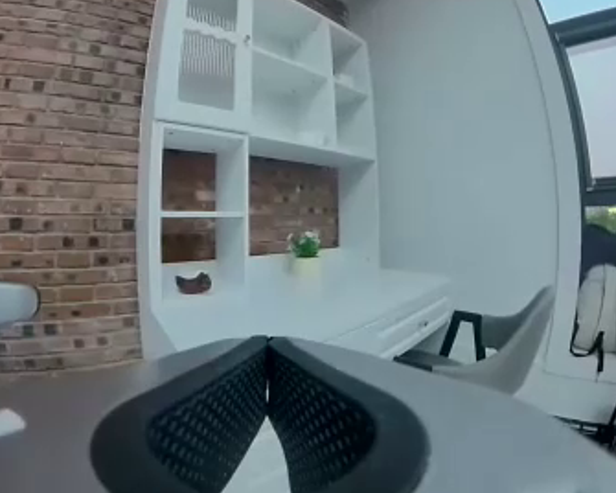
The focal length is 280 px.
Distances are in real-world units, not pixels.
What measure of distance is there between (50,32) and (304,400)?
1255 millimetres

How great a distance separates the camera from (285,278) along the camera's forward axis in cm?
104.3

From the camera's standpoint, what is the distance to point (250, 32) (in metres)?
0.746

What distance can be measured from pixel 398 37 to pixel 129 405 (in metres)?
1.856

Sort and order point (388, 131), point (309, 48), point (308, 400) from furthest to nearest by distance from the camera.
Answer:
point (388, 131)
point (309, 48)
point (308, 400)

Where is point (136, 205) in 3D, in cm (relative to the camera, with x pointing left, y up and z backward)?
(59.8, 13.3, -85.6)

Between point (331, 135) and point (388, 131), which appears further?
point (388, 131)

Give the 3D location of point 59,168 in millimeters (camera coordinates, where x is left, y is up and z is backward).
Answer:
(797, 228, -664)

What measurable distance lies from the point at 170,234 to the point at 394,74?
1442mm

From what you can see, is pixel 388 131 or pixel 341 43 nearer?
pixel 341 43

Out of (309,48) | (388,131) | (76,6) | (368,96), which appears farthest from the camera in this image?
(388,131)

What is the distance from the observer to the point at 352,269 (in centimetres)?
124.7

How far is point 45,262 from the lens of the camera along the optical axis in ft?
2.188

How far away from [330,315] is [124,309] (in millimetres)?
717

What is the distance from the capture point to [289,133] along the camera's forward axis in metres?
1.197

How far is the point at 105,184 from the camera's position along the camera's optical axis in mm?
775

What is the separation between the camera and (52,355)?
0.693m

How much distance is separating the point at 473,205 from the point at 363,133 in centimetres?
61.9

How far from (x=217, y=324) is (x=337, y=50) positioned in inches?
54.74

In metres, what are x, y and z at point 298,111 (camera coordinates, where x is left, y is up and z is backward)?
(0.033, 0.615, -1.171)

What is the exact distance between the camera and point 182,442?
0.198ft

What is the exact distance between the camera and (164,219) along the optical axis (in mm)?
932

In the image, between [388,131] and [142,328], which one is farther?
[388,131]
